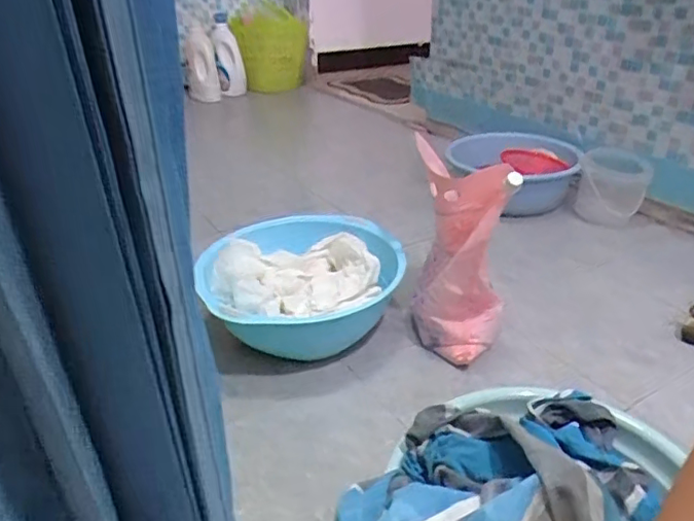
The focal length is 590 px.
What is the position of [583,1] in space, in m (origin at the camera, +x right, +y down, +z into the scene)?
(0.553, -0.604, 1.348)

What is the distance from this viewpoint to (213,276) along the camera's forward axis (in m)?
0.988

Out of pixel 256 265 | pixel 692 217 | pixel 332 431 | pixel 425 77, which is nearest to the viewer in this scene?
pixel 332 431

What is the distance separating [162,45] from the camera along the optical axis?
0.998 ft

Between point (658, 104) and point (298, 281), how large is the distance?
93.2 centimetres

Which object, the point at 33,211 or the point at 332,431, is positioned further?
the point at 332,431

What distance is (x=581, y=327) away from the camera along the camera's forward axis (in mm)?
1072

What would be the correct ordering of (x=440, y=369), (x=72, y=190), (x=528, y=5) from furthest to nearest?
(x=528, y=5) > (x=440, y=369) > (x=72, y=190)

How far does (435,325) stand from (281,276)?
29.2cm

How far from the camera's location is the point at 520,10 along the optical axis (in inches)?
59.39

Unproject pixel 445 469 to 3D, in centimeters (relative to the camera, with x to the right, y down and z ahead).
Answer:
(9.5, 20.1, 56.4)

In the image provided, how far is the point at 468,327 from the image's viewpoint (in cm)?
93.7

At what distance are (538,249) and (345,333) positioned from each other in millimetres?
588

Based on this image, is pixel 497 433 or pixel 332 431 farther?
pixel 332 431

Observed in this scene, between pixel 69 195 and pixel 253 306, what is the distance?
73.2cm

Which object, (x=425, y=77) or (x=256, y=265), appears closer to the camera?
(x=256, y=265)

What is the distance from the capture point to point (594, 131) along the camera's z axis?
1.402 meters

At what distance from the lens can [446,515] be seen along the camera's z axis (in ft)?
1.552

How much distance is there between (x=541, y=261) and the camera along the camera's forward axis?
1273 millimetres

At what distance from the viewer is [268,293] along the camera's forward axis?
40.20 inches

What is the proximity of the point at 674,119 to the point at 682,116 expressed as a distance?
44 millimetres

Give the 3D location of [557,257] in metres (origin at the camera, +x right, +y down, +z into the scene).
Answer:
(0.469, -0.006, 1.287)

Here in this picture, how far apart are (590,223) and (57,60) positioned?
1.309 metres
